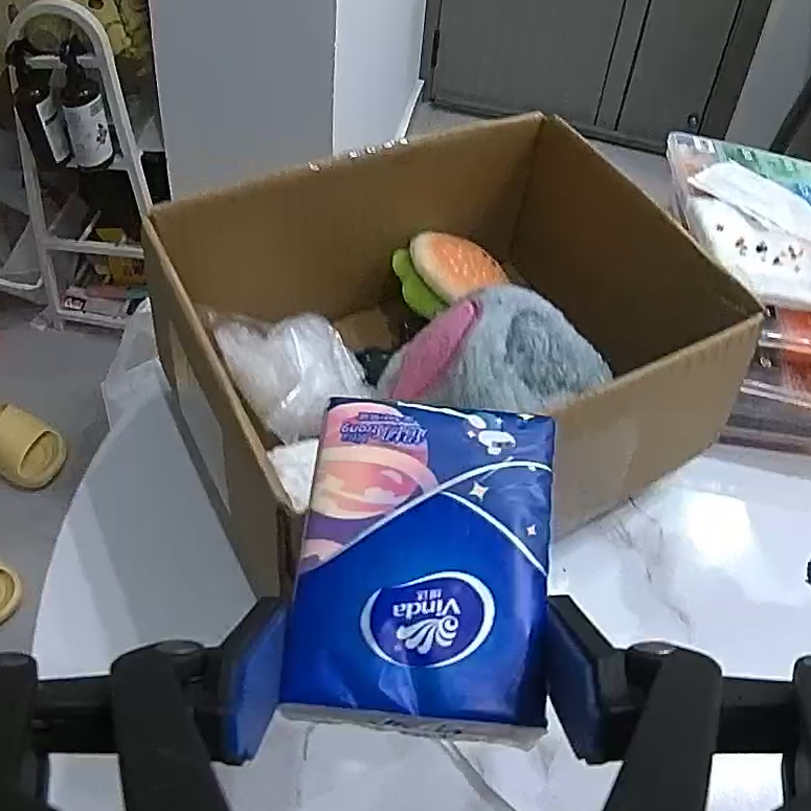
Cutting away the image from the top down, is the blue Vinda tissue pack gone before the toy?
Answer:
No
If rows were numbered upward starting from the bottom edge, which of the blue Vinda tissue pack or the toy would be in a lower-numbered row?
Answer:
The blue Vinda tissue pack
